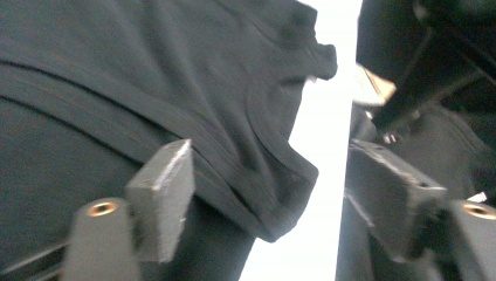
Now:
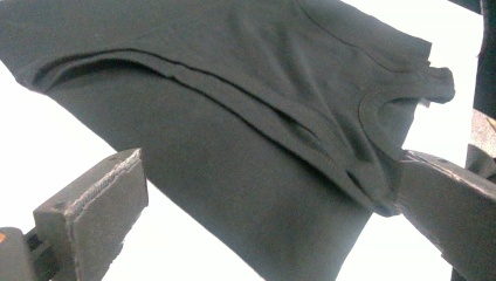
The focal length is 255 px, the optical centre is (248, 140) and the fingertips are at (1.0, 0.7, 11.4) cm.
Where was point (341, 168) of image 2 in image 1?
[223, 183]
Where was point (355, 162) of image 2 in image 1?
[240, 171]
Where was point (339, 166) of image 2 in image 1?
[221, 182]
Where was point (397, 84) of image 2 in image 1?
[286, 64]
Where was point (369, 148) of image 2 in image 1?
[256, 150]
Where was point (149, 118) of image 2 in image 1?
out of view
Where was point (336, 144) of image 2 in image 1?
[218, 151]
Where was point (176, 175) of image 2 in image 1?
out of view
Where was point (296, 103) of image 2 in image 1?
[166, 103]
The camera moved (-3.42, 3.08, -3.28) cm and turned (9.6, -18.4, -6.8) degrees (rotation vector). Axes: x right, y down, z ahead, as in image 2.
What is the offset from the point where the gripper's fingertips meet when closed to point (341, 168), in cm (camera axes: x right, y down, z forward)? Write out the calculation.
In image 1: (223, 183)
Lens distortion: small
Without the rotation = (223, 183) rotated by (-9.6, 18.4, 6.8) degrees = (299, 232)
Shift in y = 232 − 168 = 64 px
Pixels from centre = 232 − 140 = 92 px
Depth = (focal length × move down − pixels from centre × move ahead) ÷ shift = (255 × 3.08 − 92 × (-3.28)) ÷ 64 = (785.4 − (-301.76)) ÷ 64 = 1087.16 ÷ 64 = 17.0 cm
Right of the camera = (x − centre x) × depth ÷ focal length = (341 − 248) × 17.0 ÷ 255 = 6.2 cm
Down from the camera = (y − centre y) × depth ÷ focal length = (168 − 140) × 17.0 ÷ 255 = 1.9 cm
Offset = (right, down, depth) − fingertips = (6.2, 1.9, 17.0) − (1.0, 0.7, 11.4) = (5.2, 1.2, 5.6) cm
Would the fingertips close on that exact spot? no
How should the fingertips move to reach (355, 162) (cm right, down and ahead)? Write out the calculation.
In image 1: (240, 171)
Lens distortion: small
Without the rotation = (240, 171) rotated by (-9.6, 18.4, 6.8) degrees = (319, 222)
Shift in y = 222 − 162 = 60 px
Pixels from centre = 222 − 140 = 82 px
Depth = (focal length × move down − pixels from centre × move ahead) ÷ shift = (255 × 3.08 − 82 × (-3.28)) ÷ 60 = (785.4 − (-268.96)) ÷ 60 = 1054.36 ÷ 60 = 17.6 cm
Right of the camera = (x − centre x) × depth ÷ focal length = (355 − 248) × 17.6 ÷ 255 = 7.4 cm
Down from the camera = (y − centre y) × depth ÷ focal length = (162 − 140) × 17.6 ÷ 255 = 1.5 cm
Offset = (right, down, depth) − fingertips = (7.4, 1.5, 17.6) − (1.0, 0.7, 11.4) = (6.4, 0.8, 6.2) cm
Would the fingertips close on that exact spot? no
